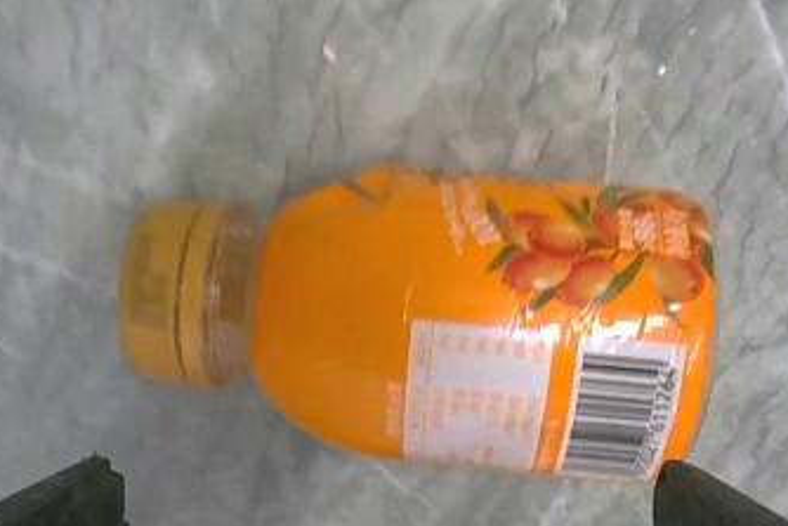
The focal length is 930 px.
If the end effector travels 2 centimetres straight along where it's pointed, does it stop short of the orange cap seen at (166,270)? yes
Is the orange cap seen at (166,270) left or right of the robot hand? left
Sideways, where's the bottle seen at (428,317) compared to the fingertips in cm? 0.7 right
